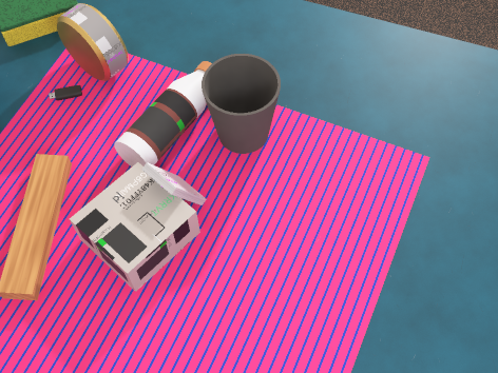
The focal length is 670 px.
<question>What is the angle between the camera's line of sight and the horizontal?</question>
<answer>Roughly 59°</answer>
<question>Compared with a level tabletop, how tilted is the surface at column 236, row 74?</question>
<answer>Roughly 82°</answer>
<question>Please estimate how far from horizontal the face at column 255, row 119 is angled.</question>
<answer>Roughly 82°</answer>
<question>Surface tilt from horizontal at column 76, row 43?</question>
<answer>Roughly 90°</answer>
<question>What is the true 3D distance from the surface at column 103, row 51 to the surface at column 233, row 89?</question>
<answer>Roughly 14.5 cm</answer>
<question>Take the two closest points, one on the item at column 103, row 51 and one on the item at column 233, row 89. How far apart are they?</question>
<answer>Roughly 11.5 cm</answer>
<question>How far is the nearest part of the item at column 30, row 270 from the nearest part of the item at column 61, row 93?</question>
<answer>Roughly 8.2 cm</answer>
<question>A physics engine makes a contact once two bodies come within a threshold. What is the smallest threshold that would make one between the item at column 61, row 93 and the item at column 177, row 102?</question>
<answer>Roughly 9.2 cm</answer>
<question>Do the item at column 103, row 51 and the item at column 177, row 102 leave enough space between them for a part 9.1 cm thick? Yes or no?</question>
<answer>No</answer>
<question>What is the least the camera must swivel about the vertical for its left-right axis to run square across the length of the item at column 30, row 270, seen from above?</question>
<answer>Roughly 7°</answer>
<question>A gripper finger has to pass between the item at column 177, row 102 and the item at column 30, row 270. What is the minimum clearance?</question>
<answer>Roughly 5.1 cm</answer>
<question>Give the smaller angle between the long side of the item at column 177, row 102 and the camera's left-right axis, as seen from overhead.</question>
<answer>Roughly 55°</answer>
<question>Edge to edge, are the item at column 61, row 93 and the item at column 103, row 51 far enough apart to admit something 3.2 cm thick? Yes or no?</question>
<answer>No</answer>
